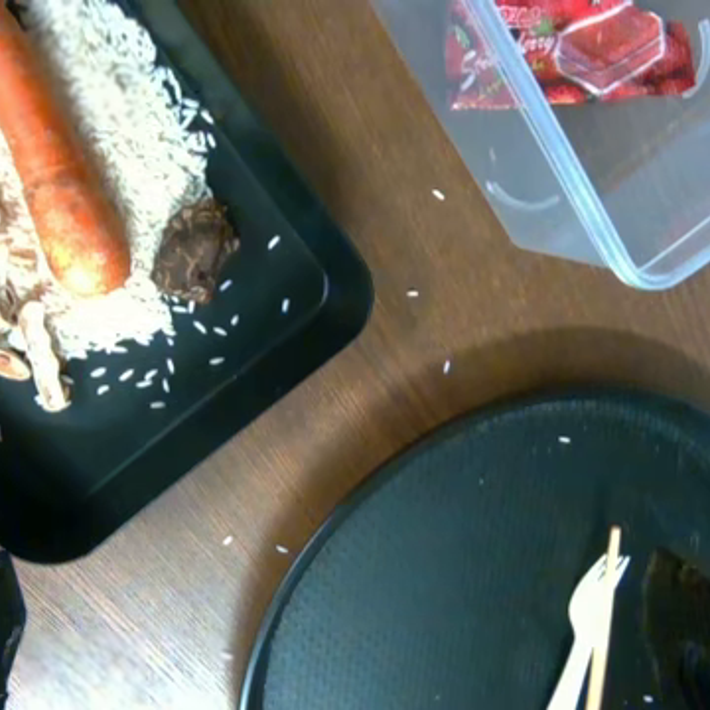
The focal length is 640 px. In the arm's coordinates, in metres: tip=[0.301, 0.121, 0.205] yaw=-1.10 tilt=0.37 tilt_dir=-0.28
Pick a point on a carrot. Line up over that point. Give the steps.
Carrot: pixel (44, 146)
Spot straight below the gripper: (217, 346)
Offset right in the picture ~ -0.063 m
Offset up in the picture ~ 0.083 m
Picture right, in the arm's axes = (cos(yaw), sin(yaw)) = (cos(-1.10), sin(-1.10)) = (0.454, -0.891)
Picture up, in the arm's axes = (-sin(yaw), cos(yaw)) = (0.891, 0.454)
Move = offset right * picture right + offset up * picture up = -0.063 * (0.454, -0.891) + 0.083 * (0.891, 0.454) = (0.045, 0.094) m
Goal = tip + move = (0.301, 0.121) + (0.045, 0.094) = (0.346, 0.215) m
Length of the move = sqrt(0.045**2 + 0.094**2) = 0.104 m
Lined up before the move (within 0.02 m)? 0.104 >= 0.02, so no
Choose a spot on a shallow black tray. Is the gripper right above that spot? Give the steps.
Shallow black tray: pixel (267, 338)
Spot straight below the gripper: (217, 346)
Offset right in the picture ~ 0.024 m
Offset up in the picture ~ 0.003 m
Picture right, in the arm's axes = (cos(yaw), sin(yaw)) = (cos(-1.10), sin(-1.10)) = (0.454, -0.891)
Picture up, in the arm's axes = (-sin(yaw), cos(yaw)) = (0.891, 0.454)
Move = offset right * picture right + offset up * picture up = 0.024 * (0.454, -0.891) + 0.003 * (0.891, 0.454) = (0.014, -0.020) m
Goal = tip + move = (0.301, 0.121) + (0.014, -0.020) = (0.315, 0.101) m
Length of the move = sqrt(0.014**2 + (-0.020)**2) = 0.024 m
Lined up (within 0.02 m)? 0.024 >= 0.02, so no
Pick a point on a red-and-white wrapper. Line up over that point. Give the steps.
Red-and-white wrapper: pixel (561, 46)
Spot straight below the gripper: (217, 346)
Offset right in the picture ~ 0.163 m
Offset up in the picture ~ 0.142 m
Picture right, in the arm's axes = (cos(yaw), sin(yaw)) = (cos(-1.10), sin(-1.10)) = (0.454, -0.891)
Picture up, in the arm's axes = (-sin(yaw), cos(yaw)) = (0.891, 0.454)
Move = offset right * picture right + offset up * picture up = 0.163 * (0.454, -0.891) + 0.142 * (0.891, 0.454) = (0.201, -0.081) m
Goal = tip + move = (0.301, 0.121) + (0.201, -0.081) = (0.502, 0.040) m
Length of the move = sqrt(0.201**2 + (-0.081)**2) = 0.217 m
Lined up before the move (within 0.02 m)? 0.217 >= 0.02, so no
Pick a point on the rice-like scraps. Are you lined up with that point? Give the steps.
Rice-like scraps: pixel (131, 119)
Spot straight below the gripper: (217, 346)
Offset right in the picture ~ -0.033 m
Offset up in the picture ~ 0.098 m
Picture right, in the arm's axes = (cos(yaw), sin(yaw)) = (cos(-1.10), sin(-1.10)) = (0.454, -0.891)
Picture up, in the arm's axes = (-sin(yaw), cos(yaw)) = (0.891, 0.454)
Move = offset right * picture right + offset up * picture up = -0.033 * (0.454, -0.891) + 0.098 * (0.891, 0.454) = (0.072, 0.074) m
Goal = tip + move = (0.301, 0.121) + (0.072, 0.074) = (0.373, 0.195) m
Length of the move = sqrt(0.072**2 + 0.074**2) = 0.103 m
Lined up (within 0.02 m)? 0.103 >= 0.02, so no
